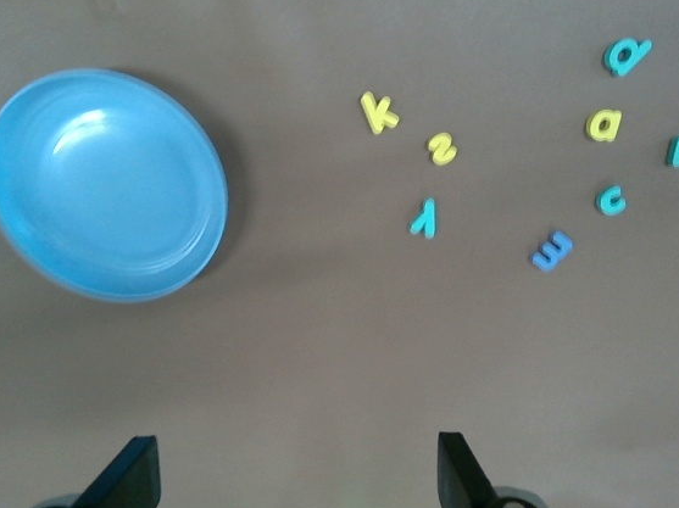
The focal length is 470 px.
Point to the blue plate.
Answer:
[105,185]

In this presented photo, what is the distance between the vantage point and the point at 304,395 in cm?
51.5

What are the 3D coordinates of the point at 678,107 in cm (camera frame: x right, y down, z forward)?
(29.4, -12.7, 41.5)

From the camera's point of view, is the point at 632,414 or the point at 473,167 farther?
the point at 632,414

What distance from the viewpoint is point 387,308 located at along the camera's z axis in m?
0.478

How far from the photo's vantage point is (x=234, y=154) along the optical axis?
0.409 meters

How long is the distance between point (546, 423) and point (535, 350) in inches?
4.28

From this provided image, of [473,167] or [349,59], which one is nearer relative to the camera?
[349,59]

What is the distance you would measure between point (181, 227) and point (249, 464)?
305 mm

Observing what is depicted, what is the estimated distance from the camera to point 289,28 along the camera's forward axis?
374 mm

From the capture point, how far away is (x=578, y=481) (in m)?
0.593

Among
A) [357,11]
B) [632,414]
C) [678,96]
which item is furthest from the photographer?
[632,414]

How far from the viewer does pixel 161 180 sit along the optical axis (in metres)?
0.407

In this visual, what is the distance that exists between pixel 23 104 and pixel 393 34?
29.6cm

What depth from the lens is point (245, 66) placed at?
0.382 m

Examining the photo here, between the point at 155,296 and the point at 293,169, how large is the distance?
17.3cm

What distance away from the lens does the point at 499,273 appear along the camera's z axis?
18.49 inches

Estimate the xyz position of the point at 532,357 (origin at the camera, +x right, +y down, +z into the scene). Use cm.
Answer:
(20.9, 11.3, 51.2)
